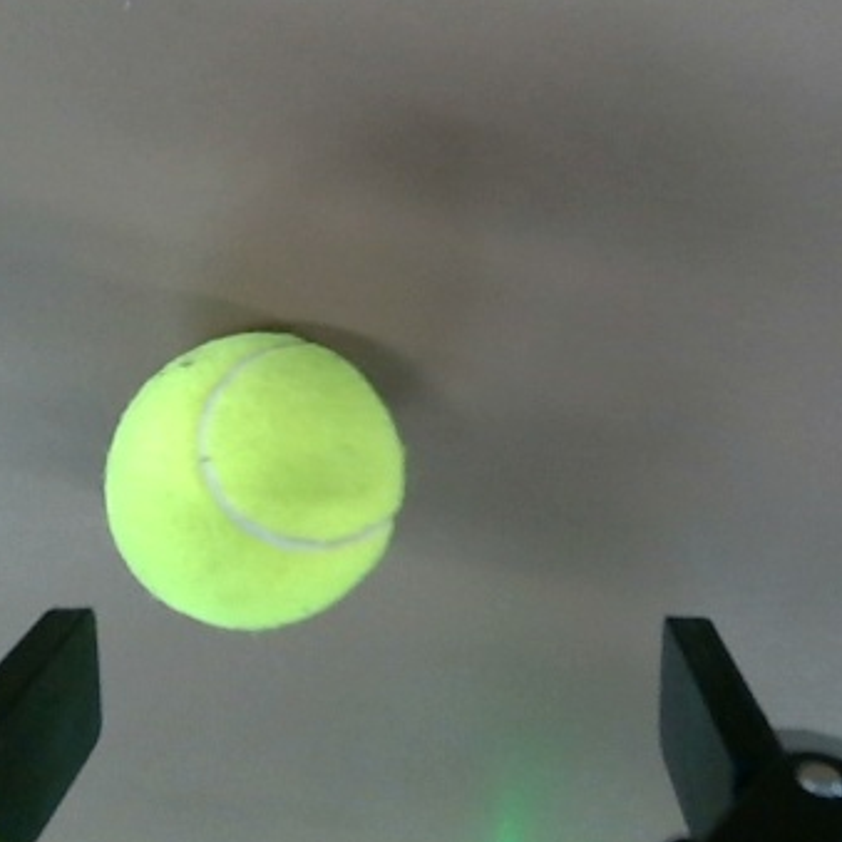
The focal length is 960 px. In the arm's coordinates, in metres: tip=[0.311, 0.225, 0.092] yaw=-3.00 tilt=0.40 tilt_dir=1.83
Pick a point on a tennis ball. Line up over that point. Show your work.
Tennis ball: at (254, 455)
Spot straight below the gripper: (386, 475)
Gap right in the picture ≈ -0.024 m
Gap up in the picture ≈ 0.015 m
Picture right, in the arm's axes = (cos(yaw), sin(yaw)) = (cos(-3.00), sin(-3.00)) = (-0.990, -0.141)
Picture up, in the arm's axes = (-sin(yaw), cos(yaw)) = (0.141, -0.990)
Move = gap right × picture right + gap up × picture up = -0.024 × (-0.990, -0.141) + 0.015 × (0.141, -0.990) = (0.026, -0.011) m
Goal = tip + move = (0.311, 0.225) + (0.026, -0.011) = (0.337, 0.214) m
Length of the move = √(0.026² + (-0.011)²) = 0.028 m
Lined up to begin with (within 0.02 m)? 0.028 ≥ 0.02, so no
